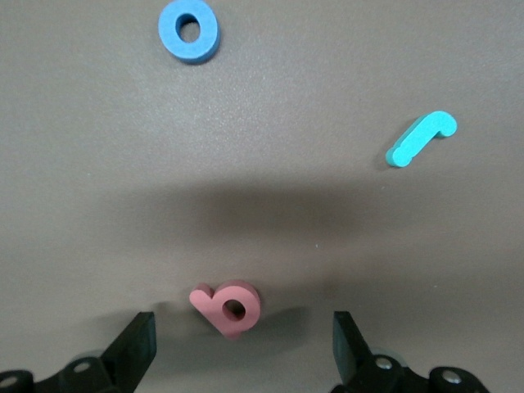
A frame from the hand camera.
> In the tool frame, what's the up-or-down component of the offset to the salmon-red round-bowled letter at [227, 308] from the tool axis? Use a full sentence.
In the tool frame, the up-or-down offset from the tool line to the salmon-red round-bowled letter at [227, 308] is 0.9 centimeters up.
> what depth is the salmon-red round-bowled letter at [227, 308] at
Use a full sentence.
Measured from the camera, the salmon-red round-bowled letter at [227, 308] is 15.8 centimeters away.
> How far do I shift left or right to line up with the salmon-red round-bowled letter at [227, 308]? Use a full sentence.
Seen from the wrist camera, the salmon-red round-bowled letter at [227, 308] is offset from the fingertips by 0.8 centimeters left.
